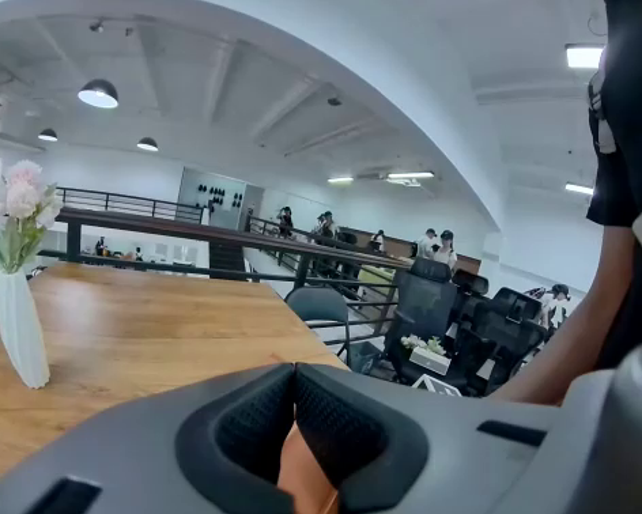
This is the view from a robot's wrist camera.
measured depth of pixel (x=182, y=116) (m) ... 4.281
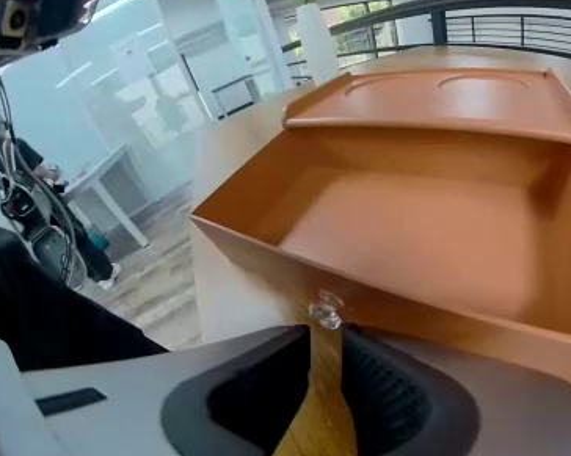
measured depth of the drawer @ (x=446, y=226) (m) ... 0.137
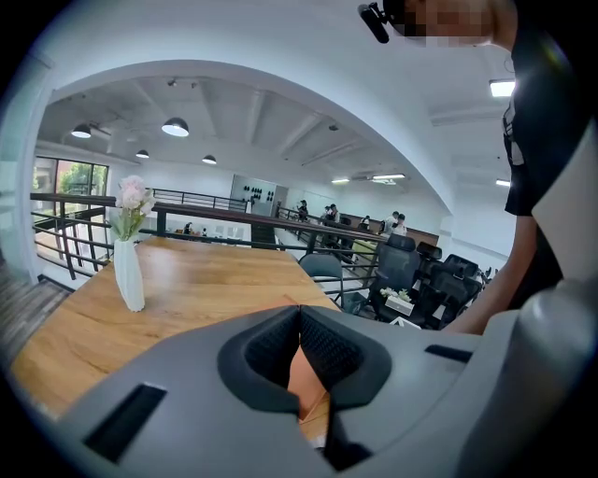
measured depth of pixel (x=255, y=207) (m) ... 6.062
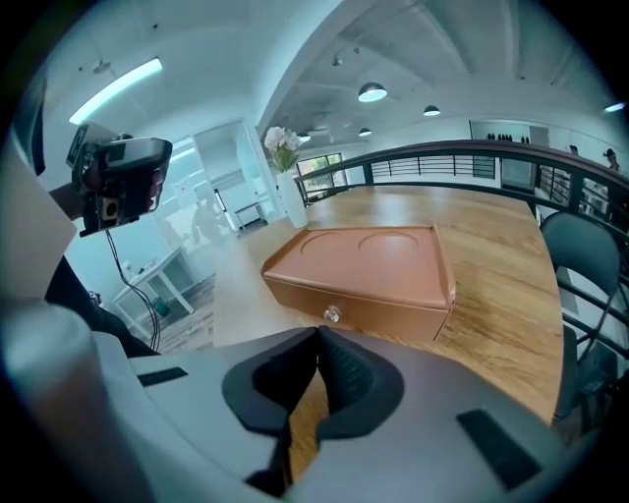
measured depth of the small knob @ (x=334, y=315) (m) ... 0.176
